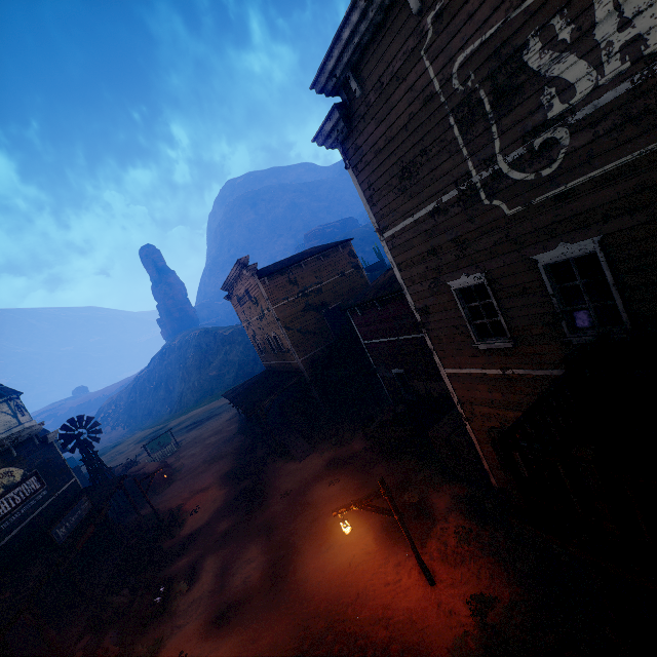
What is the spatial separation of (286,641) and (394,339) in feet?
36.9

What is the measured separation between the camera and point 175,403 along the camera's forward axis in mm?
66750

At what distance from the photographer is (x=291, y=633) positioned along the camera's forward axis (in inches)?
376

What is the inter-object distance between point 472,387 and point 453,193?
15.8 feet

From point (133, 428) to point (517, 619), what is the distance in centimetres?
7948

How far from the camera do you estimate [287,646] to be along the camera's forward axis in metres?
9.23

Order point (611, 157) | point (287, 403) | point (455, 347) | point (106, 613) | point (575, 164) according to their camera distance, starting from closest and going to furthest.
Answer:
point (611, 157), point (575, 164), point (455, 347), point (106, 613), point (287, 403)

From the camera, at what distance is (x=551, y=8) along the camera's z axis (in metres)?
4.21

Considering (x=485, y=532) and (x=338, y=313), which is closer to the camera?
(x=485, y=532)

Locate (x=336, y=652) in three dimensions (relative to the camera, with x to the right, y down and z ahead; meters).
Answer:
(0.20, 8.37, 8.48)

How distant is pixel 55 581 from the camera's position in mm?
15031

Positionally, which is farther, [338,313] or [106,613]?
[338,313]

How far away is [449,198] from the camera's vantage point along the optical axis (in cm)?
659

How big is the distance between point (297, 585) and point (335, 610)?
1991 mm

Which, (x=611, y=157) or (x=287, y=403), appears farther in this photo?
(x=287, y=403)

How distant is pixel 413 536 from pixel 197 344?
70.1m

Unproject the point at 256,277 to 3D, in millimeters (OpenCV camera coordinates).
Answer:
(-4788, -3362, 21734)

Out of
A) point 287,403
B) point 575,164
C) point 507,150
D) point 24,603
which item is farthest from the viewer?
point 287,403

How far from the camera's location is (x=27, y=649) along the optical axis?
42.6 ft

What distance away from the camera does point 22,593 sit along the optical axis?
1112 cm

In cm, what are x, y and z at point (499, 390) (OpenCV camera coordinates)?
(406, 147, 780)

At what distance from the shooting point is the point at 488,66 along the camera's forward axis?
5.05 m

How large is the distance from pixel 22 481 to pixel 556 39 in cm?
2423
